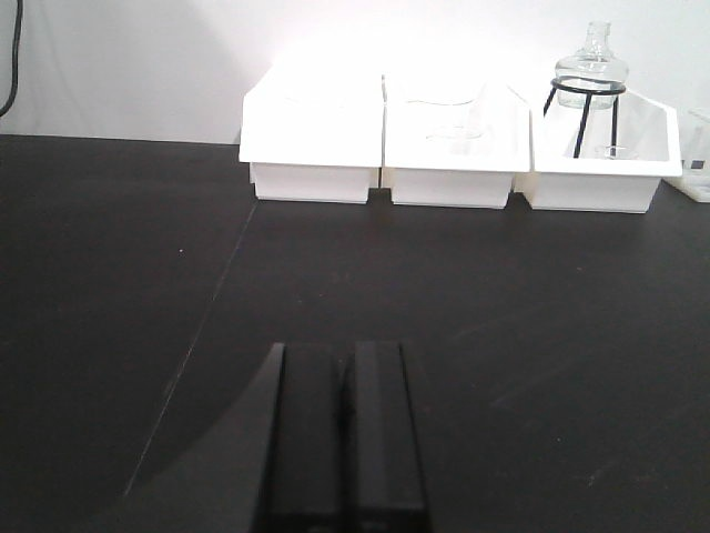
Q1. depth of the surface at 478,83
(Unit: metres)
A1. 0.749 m

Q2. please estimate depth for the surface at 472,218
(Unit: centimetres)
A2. 60.2 cm

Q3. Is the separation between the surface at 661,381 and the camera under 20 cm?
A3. No

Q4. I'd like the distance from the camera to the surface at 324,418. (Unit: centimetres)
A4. 9.1 cm

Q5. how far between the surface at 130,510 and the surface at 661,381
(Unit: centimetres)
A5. 39.4 cm

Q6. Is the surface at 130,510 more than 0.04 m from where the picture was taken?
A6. Yes

